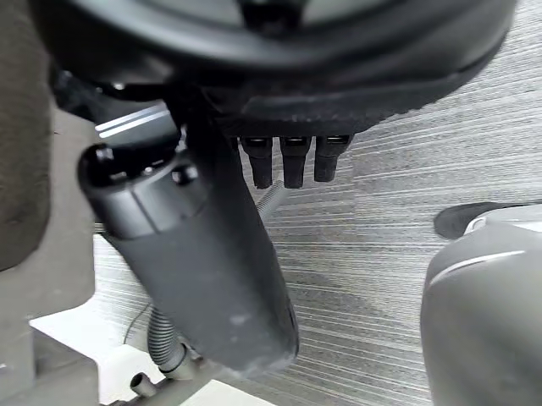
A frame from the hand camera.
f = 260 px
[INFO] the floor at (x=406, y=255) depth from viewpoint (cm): 57.0
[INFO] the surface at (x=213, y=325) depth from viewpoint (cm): 7.0
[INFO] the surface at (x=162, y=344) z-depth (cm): 37.2
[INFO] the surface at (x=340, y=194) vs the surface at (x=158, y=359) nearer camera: surface at (x=158, y=359)
